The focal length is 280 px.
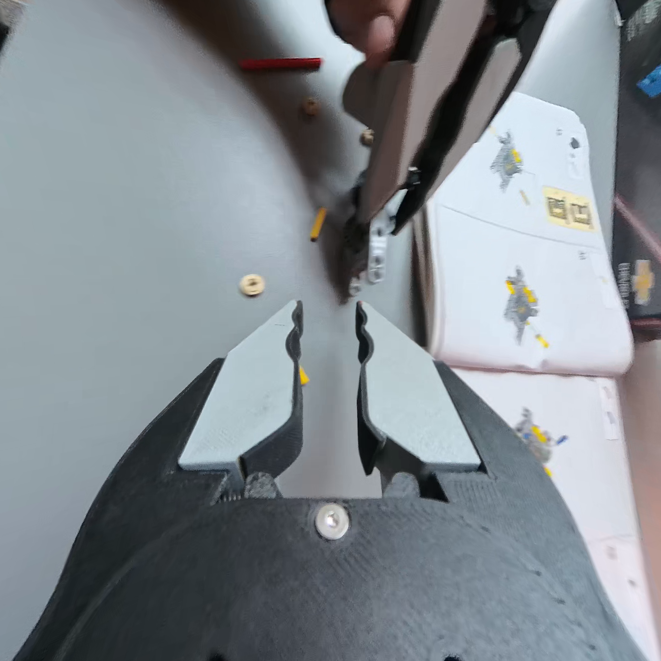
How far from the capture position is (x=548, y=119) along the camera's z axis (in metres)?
0.273

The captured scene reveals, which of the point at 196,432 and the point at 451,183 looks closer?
the point at 196,432

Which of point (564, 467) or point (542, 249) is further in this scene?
point (542, 249)

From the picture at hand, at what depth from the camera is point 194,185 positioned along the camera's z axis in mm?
172

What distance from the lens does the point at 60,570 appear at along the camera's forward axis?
0.129 metres

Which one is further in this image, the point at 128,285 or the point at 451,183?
the point at 451,183

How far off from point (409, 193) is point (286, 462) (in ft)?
0.505

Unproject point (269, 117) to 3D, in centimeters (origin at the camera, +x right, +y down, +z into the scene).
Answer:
(-4.3, -14.9, 19.3)

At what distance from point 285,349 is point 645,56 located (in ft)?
1.642

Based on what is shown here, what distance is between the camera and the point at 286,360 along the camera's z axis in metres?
0.094

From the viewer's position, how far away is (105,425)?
5.59 inches

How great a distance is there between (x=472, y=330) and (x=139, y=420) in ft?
0.694

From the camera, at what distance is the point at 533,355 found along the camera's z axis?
8.27 inches

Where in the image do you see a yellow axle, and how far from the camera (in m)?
[317,224], 0.187 m

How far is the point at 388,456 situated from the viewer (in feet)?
0.225

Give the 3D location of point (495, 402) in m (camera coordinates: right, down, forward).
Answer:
(0.121, 0.053, 0.204)

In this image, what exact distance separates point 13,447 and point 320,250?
0.190 meters

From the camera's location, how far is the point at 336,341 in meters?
0.183
